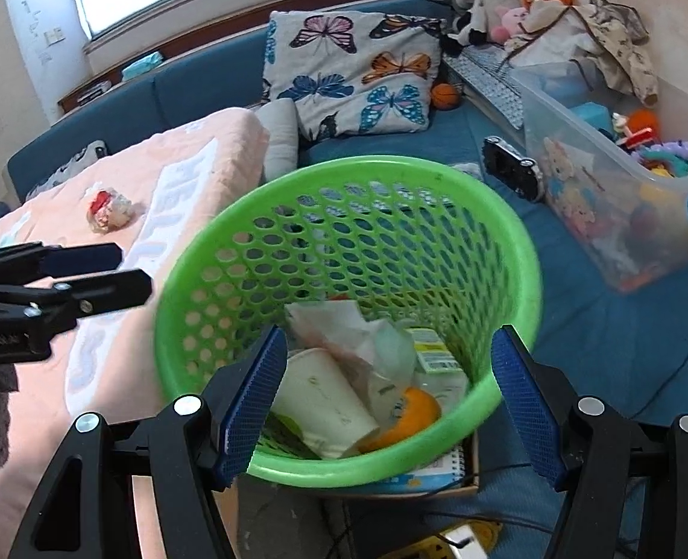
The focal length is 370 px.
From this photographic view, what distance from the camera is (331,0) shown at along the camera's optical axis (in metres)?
1.224

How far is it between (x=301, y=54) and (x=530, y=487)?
1.230 meters

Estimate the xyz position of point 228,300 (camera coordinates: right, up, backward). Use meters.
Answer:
(-0.105, -0.020, -0.325)

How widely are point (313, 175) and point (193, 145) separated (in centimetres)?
28.9

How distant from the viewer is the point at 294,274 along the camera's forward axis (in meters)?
0.384

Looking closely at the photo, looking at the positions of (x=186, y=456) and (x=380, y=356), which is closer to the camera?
(x=186, y=456)

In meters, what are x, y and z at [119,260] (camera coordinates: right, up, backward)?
(-0.152, 0.008, -0.217)

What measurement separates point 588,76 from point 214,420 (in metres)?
0.834

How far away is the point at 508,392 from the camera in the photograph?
0.324 ft

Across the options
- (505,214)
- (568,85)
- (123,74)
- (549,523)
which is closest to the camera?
(505,214)

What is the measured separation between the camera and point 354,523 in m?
0.404

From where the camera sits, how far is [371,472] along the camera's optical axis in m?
0.157

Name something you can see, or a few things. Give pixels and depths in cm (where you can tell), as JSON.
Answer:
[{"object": "wrapper", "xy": [108, 211], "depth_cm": 36.5}, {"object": "yellow power strip", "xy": [434, 558]}, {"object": "butterfly pillow", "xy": [356, 82], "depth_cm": 103.0}, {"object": "basket", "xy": [530, 269], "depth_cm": 20.4}, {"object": "clear toy bin", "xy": [657, 208]}]

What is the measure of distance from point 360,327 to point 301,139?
0.929 m

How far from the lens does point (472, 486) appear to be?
1.041 ft

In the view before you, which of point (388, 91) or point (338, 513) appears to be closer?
point (338, 513)

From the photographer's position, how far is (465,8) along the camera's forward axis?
3.055 feet

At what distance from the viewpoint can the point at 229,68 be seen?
1127mm
